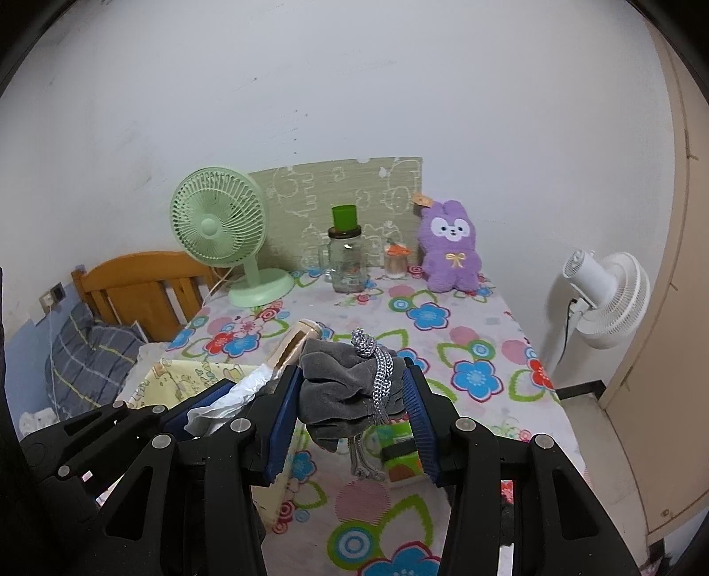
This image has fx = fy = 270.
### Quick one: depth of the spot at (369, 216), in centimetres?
around 66.0 cm

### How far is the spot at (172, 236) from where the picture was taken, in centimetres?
around 71.0 cm

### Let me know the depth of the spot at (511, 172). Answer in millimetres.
around 550 mm

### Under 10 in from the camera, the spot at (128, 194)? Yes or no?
no

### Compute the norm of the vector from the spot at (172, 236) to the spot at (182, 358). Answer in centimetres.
around 47.4 cm

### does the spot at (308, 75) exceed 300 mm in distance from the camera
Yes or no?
yes

